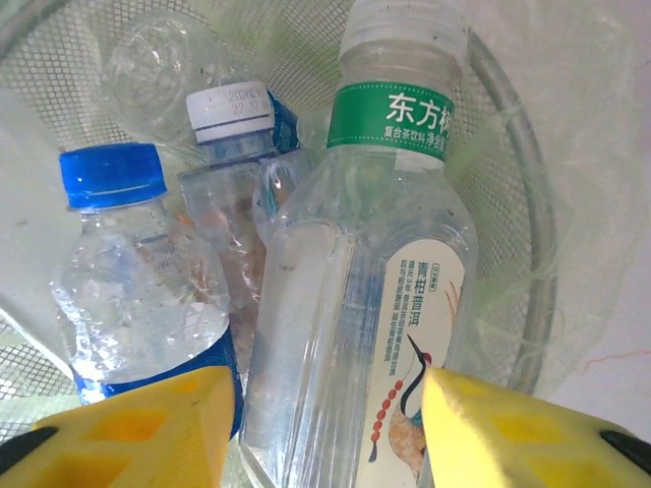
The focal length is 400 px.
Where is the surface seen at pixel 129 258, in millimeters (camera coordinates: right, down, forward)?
(-60, 5, 124)

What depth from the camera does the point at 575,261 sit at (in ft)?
0.412

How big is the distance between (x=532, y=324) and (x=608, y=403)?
1.082 feet

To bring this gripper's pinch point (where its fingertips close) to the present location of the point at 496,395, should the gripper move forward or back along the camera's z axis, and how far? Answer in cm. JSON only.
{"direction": "back", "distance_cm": 1.8}

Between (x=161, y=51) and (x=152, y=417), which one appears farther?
(x=161, y=51)

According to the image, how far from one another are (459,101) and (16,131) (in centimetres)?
18.8

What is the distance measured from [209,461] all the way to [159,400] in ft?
0.052

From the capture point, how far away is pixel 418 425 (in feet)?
0.375

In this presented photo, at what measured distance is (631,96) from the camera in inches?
14.98

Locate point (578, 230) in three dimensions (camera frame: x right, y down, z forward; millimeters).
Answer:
(80, -4, 125)

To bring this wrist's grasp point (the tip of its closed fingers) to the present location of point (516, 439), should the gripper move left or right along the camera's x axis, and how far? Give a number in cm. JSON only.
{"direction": "right", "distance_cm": 3.3}

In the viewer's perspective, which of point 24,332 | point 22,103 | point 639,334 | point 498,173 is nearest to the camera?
point 498,173

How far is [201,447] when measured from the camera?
7.2 cm

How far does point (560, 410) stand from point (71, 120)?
0.714 feet

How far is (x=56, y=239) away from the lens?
0.208 m

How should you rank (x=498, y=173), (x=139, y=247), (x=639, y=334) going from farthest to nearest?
(x=639, y=334), (x=498, y=173), (x=139, y=247)

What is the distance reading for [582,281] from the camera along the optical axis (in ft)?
0.407

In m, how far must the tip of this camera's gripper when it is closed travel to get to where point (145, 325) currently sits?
0.063

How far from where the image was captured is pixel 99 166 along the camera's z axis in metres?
0.120

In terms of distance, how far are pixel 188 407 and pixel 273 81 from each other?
0.183 m

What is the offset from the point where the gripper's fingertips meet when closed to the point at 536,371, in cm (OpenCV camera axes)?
(6.9, 0.9, 3.7)

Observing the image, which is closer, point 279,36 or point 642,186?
point 279,36

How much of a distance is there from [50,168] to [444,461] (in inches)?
8.27

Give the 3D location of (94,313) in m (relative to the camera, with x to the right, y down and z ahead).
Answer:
(-0.070, 0.021, 0.120)

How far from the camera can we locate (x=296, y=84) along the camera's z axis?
21.2cm

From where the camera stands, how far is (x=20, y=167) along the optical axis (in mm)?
182

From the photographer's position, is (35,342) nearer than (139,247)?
No
